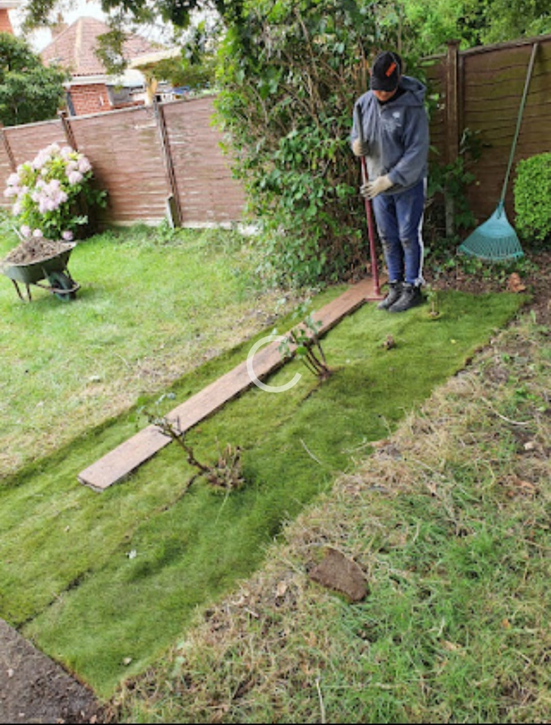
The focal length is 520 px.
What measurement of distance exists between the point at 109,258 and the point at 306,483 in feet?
19.2

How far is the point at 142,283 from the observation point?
20.0ft

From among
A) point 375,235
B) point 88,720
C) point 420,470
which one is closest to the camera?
point 88,720

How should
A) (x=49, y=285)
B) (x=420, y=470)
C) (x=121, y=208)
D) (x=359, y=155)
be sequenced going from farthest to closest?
1. (x=121, y=208)
2. (x=49, y=285)
3. (x=359, y=155)
4. (x=420, y=470)

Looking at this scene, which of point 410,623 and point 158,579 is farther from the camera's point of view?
point 158,579

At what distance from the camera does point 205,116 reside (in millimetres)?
6828

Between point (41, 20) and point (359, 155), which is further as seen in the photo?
point (359, 155)

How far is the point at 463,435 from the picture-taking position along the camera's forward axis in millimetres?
2580

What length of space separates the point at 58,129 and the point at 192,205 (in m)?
3.52

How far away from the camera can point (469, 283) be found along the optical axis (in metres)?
4.31

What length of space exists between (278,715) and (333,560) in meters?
0.59

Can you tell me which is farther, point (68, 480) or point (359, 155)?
point (359, 155)

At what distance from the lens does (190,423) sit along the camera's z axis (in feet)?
10.4

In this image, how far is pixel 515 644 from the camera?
5.45 feet

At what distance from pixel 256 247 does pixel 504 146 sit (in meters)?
2.86

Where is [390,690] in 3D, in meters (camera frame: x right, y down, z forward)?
(0.35, 1.01, 1.59)

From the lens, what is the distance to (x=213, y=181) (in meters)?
7.21

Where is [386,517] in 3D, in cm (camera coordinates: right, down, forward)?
(48, 66, 221)

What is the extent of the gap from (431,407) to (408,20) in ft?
12.2

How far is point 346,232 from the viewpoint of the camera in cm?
460

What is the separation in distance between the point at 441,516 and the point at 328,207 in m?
3.22

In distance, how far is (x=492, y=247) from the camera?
4488 millimetres

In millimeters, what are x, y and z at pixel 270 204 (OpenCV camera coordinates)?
(-47, -1515, 4953)
